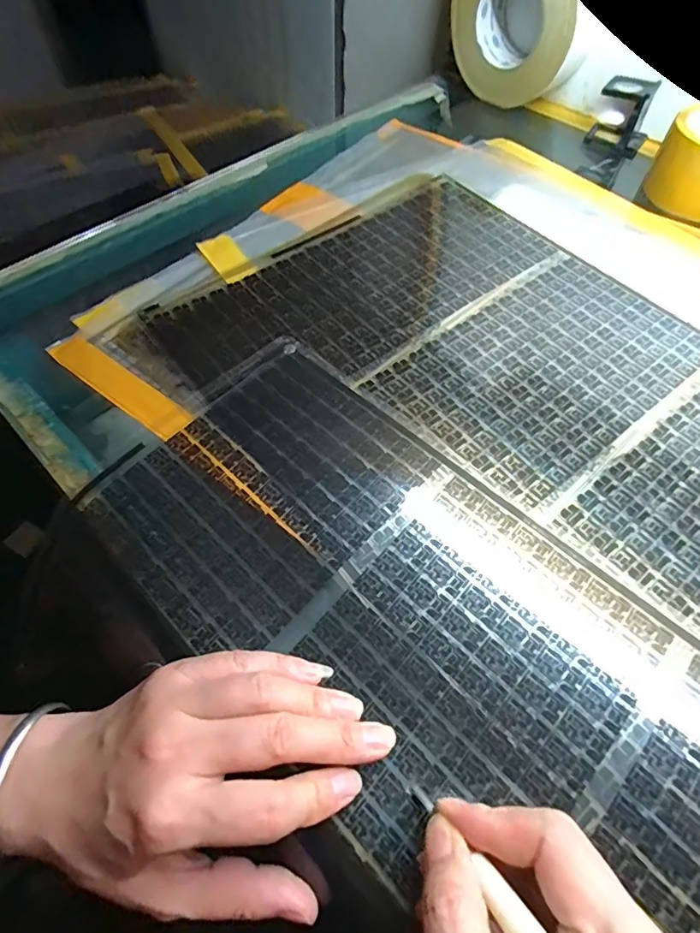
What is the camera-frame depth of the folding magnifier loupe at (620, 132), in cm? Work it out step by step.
Edge pixels: (637, 78), (598, 185)
Actual size across the view ~ 11.9 cm
Size in pixels = sqrt((637 - 598)**2 + (185 - 78)**2) = 114 px
Focal length ~ 480 px
Distance from the camera = focal length * actual size / size in pixels = 480 * 11.9 / 114 = 50.1 cm
